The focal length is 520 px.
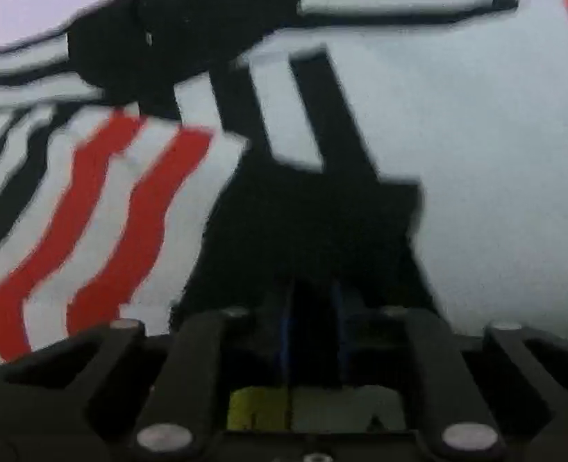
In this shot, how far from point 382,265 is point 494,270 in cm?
3.9

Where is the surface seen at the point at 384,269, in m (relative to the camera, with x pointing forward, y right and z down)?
(0.171, 0.033, 0.013)

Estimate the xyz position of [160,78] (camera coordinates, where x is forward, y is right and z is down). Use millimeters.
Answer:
(264, -67, -80)

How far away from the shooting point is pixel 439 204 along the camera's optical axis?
0.185 m

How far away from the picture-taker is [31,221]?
0.210 meters

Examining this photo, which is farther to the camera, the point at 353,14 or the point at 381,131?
the point at 353,14

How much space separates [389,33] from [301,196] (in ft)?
0.375

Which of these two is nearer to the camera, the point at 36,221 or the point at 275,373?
the point at 275,373

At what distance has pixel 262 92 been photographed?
0.758 feet

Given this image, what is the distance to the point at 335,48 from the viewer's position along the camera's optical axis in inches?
9.46

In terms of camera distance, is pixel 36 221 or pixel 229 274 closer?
pixel 229 274

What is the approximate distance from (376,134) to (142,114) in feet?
0.362

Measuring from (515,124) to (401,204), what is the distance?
0.065 metres

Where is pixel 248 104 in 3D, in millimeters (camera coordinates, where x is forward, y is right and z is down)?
(228, -16, -56)

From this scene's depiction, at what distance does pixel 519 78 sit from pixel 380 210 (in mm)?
97

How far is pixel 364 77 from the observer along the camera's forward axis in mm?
226

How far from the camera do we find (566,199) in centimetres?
17.5

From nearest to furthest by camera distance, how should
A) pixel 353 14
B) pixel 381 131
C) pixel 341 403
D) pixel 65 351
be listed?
pixel 65 351, pixel 341 403, pixel 381 131, pixel 353 14

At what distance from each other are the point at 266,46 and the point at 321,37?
0.030 m

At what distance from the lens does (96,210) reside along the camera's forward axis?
0.207 m

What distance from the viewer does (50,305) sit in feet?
0.600

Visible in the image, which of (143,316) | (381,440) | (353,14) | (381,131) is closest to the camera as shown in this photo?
(381,440)

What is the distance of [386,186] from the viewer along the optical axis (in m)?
0.190
